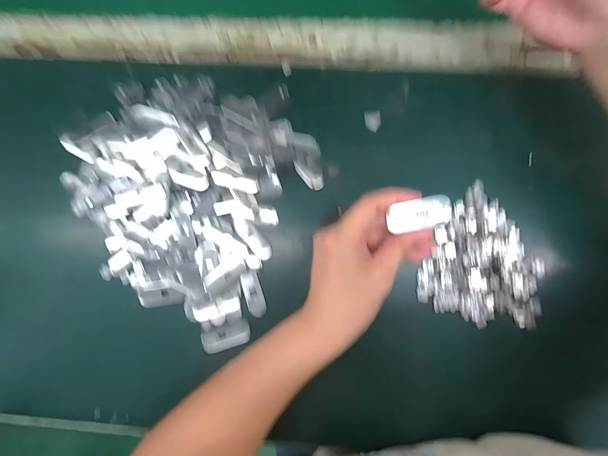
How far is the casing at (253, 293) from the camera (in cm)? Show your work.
Opposite edges: (246, 272), (260, 317)
Actual size ≈ 4.9 cm
Size in pixels = √((260 - 246)² + (317 - 272)²) = 47 px
Focal length ≈ 290 px
Depth = focal length · actual size / size in pixels = 290 · 4.9 / 47 = 30.2 cm
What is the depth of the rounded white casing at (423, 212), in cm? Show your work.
Opposite edges: (386, 221), (452, 208)
Actual size ≈ 5.3 cm
Size in pixels = √((452 - 386)² + (221 - 208)²) = 67 px
Depth = focal length · actual size / size in pixels = 290 · 5.3 / 67 = 22.9 cm
